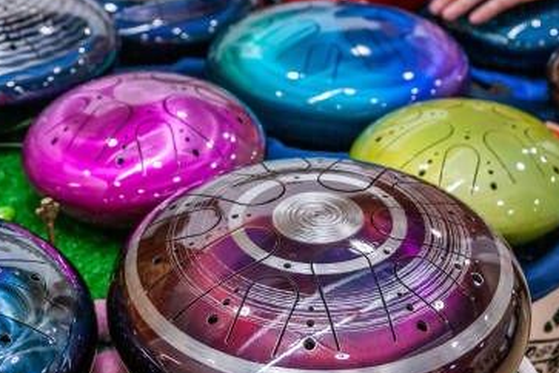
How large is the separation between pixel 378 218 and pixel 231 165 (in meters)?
0.27

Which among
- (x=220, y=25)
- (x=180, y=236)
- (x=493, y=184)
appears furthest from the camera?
(x=220, y=25)

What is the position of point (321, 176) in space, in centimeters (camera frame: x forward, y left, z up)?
(81, -4, 1)

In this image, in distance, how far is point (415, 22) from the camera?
1.23 meters

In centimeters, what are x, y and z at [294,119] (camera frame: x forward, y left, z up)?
(113, -2, 9)

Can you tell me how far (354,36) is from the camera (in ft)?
3.80

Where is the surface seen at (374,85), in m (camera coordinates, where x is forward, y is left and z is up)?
(1.11, -0.13, 0.13)

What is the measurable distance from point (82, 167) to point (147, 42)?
1.36 ft

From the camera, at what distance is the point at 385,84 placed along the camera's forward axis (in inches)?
44.0

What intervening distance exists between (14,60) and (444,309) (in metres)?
0.69

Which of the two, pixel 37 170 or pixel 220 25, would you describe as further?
pixel 220 25

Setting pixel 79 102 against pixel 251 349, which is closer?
pixel 251 349

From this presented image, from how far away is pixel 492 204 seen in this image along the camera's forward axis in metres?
0.94

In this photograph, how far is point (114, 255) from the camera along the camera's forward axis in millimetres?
1003

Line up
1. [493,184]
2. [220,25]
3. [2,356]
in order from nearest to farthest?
[2,356] < [493,184] < [220,25]

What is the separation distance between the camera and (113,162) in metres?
0.94

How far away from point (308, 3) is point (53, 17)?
374 millimetres

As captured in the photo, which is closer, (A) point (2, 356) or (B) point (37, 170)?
(A) point (2, 356)

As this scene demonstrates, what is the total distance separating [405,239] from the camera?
727 mm

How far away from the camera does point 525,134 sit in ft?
3.33

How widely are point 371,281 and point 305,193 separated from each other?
0.42ft

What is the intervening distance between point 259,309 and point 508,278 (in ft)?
0.75

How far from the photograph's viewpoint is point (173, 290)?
69cm
